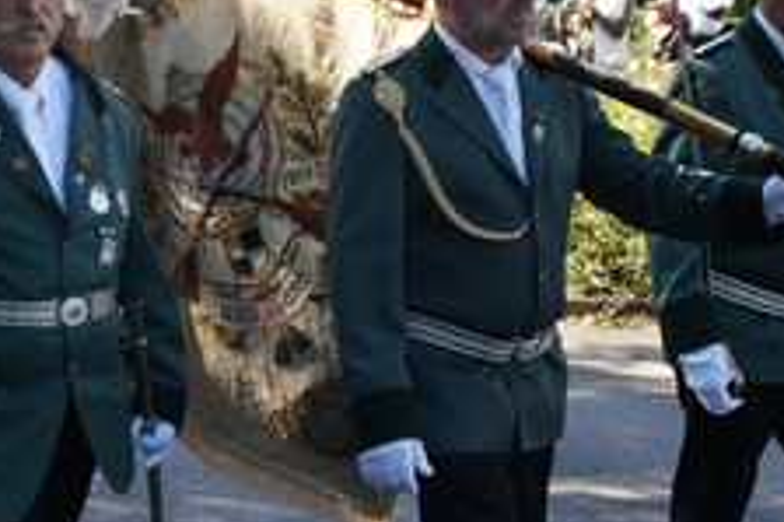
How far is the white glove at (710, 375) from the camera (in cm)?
430.0
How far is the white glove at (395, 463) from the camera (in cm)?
336.0
